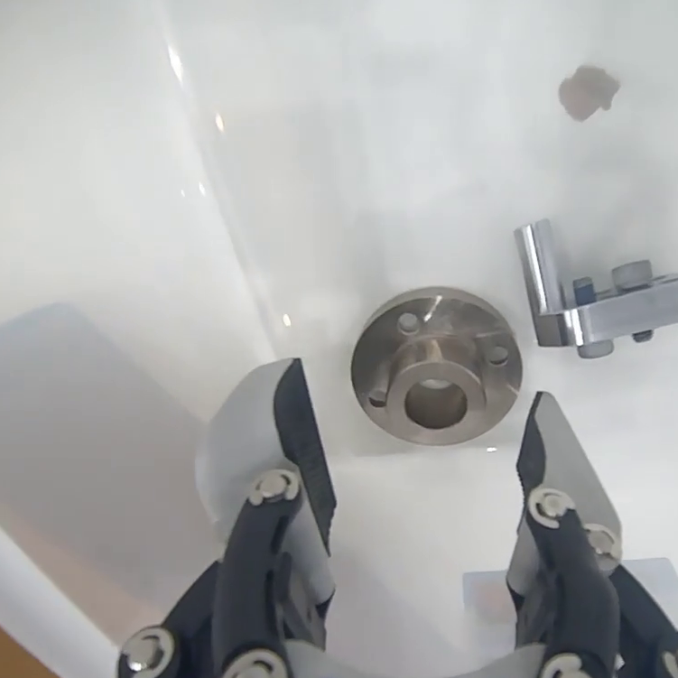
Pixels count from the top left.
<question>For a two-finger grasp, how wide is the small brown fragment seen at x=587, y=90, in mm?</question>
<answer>12 millimetres</answer>
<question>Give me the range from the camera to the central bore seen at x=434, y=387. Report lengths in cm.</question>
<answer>13.5 centimetres</answer>
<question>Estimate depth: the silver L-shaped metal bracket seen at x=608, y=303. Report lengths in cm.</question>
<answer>11.1 centimetres</answer>
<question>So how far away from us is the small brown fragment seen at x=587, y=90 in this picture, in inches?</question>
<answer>3.9 inches</answer>
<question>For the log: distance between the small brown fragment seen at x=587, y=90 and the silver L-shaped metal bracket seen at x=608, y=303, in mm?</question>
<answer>51 millimetres</answer>
